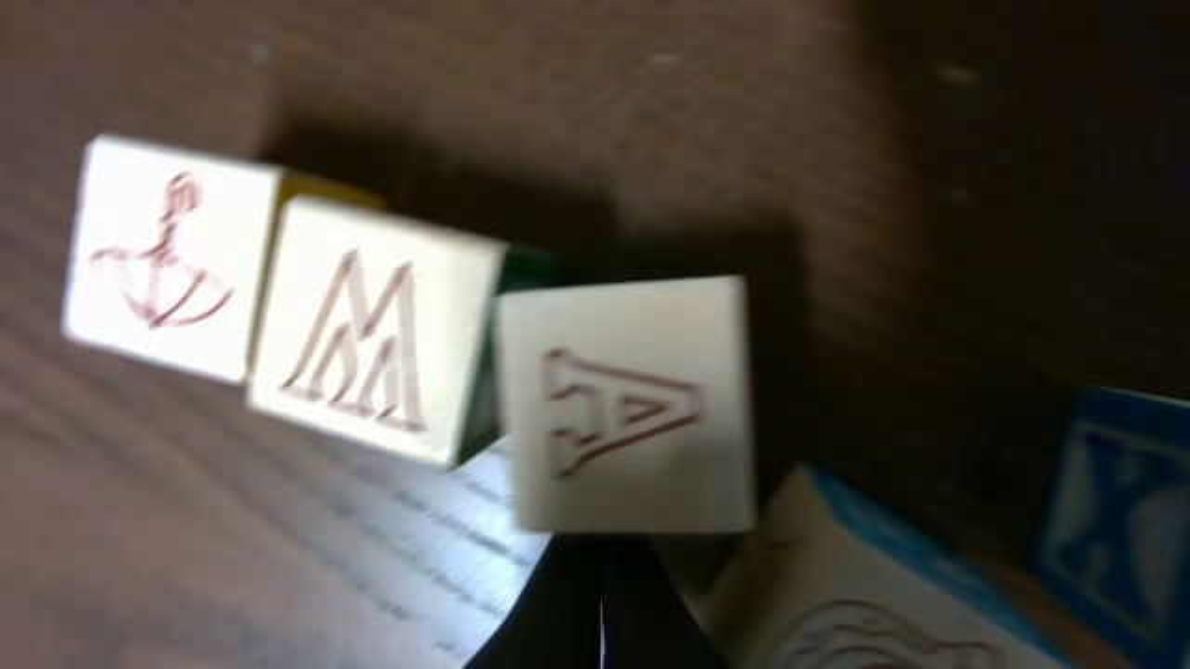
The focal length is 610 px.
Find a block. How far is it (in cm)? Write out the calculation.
Position in the image: (625, 402)
Edges: (620, 286), (631, 532)
Size in pixels = sqrt((631 - 620)^2 + (532 - 286)^2) = 246 px
Actual size ≈ 2.9 cm
Distance = focal length * actual size / size in pixels = 610 * 2.9 / 246 = 7.2 cm
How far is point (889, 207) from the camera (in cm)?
9.3
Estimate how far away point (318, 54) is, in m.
0.109
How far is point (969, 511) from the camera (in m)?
0.094
